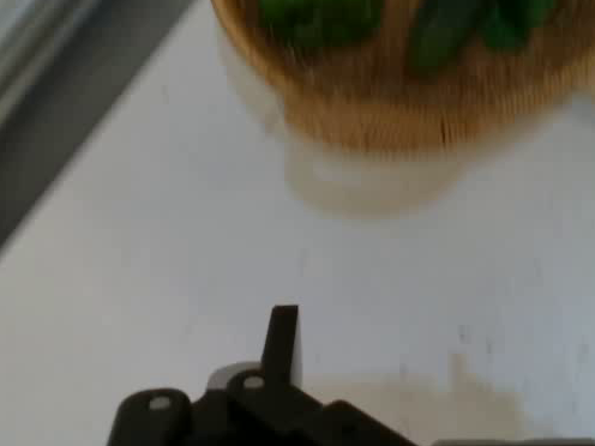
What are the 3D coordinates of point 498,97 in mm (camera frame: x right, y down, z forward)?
(111, -70, 397)

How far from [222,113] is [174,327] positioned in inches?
5.89

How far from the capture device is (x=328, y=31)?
429 mm

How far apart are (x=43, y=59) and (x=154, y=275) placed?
8.10 inches

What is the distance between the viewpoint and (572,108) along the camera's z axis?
0.43 m

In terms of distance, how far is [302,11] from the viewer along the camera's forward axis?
414mm

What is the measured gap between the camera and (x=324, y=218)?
1.521 feet

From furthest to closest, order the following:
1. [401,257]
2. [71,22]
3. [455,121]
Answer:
[71,22] → [401,257] → [455,121]

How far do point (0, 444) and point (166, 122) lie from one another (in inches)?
9.40

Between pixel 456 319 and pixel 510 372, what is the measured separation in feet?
0.14

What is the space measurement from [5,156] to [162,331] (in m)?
0.21

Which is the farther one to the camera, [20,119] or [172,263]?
[20,119]

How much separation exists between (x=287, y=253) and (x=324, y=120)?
97 mm

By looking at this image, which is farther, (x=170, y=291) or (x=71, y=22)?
(x=71, y=22)

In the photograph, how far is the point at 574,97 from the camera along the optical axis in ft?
1.43

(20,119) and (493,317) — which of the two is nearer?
(493,317)

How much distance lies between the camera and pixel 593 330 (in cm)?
40.2

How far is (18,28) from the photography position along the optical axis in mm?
561

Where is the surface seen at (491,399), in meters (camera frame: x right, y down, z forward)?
(0.109, 0.099, 0.409)

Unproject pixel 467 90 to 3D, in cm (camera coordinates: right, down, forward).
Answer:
(10.0, -7.8, 42.4)

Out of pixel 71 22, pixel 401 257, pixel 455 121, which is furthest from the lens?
pixel 71 22

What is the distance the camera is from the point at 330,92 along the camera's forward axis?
435mm

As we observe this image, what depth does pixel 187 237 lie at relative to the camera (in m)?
0.49
